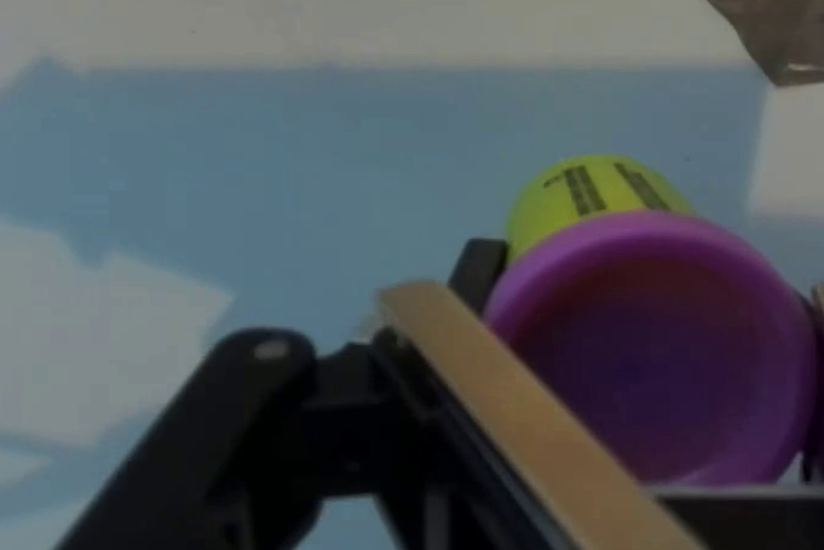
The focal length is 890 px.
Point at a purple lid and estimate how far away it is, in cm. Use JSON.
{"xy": [645, 310], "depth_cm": 12.8}
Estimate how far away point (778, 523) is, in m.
0.09
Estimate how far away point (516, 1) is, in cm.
19.3
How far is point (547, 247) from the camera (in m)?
0.13
